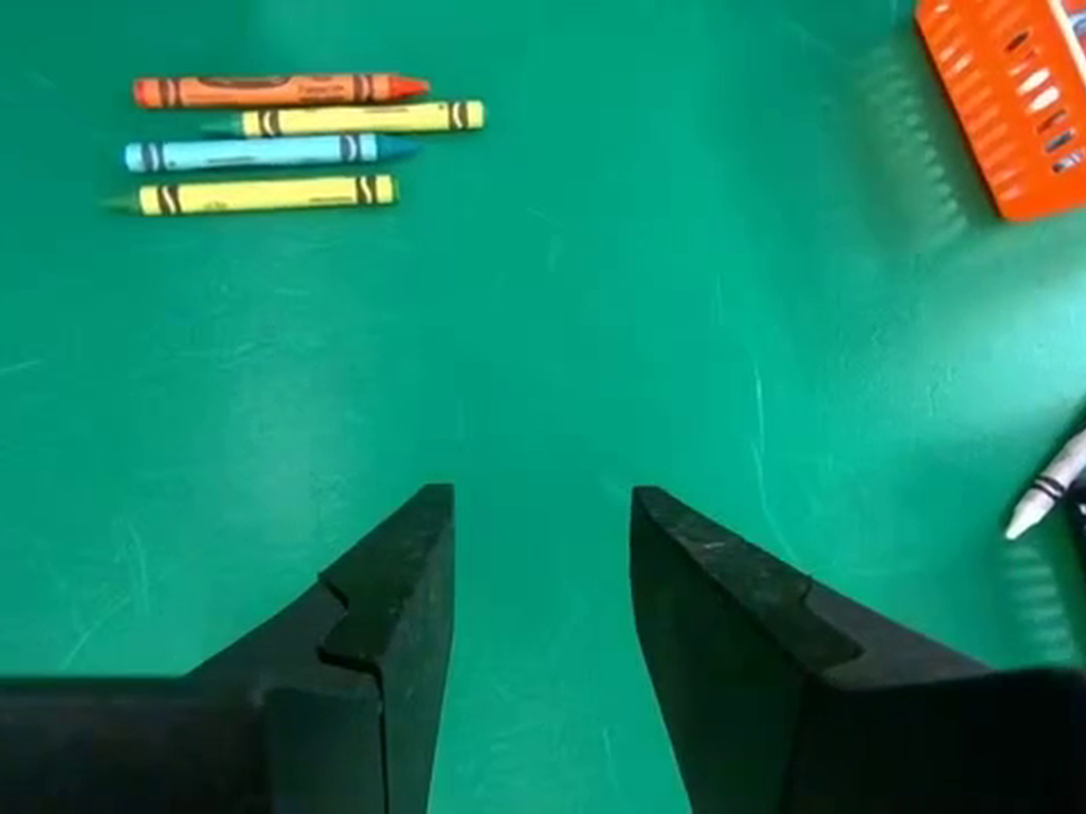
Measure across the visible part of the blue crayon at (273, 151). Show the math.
Actual span ≈ 9.0 cm
Endpoints: (125, 158), (416, 146)
Span in the image = √((416 − 125)² + (158 − 146)²) = 291 px
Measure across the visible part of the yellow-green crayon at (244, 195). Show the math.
Actual span ≈ 8.8 cm
Endpoints: (111, 202), (394, 189)
Span in the image = √((394 − 111)² + (202 − 189)²) = 283 px
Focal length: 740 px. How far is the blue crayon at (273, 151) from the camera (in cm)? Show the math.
Depth = focal length × actual span ÷ span in the image = 740 × 9.0 ÷ 291 = 22.9 cm
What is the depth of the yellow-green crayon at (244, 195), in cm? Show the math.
Depth = focal length × actual span ÷ span in the image = 740 × 8.8 ÷ 283 = 23.0 cm
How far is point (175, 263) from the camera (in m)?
0.227
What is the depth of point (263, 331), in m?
0.228
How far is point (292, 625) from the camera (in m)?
0.066
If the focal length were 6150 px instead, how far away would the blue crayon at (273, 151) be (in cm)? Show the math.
Depth = focal length × actual span ÷ span in the image = 6150 × 9.0 ÷ 291 = 190.2 cm
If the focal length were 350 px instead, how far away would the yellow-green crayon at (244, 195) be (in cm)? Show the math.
Depth = focal length × actual span ÷ span in the image = 350 × 8.8 ÷ 283 = 10.9 cm
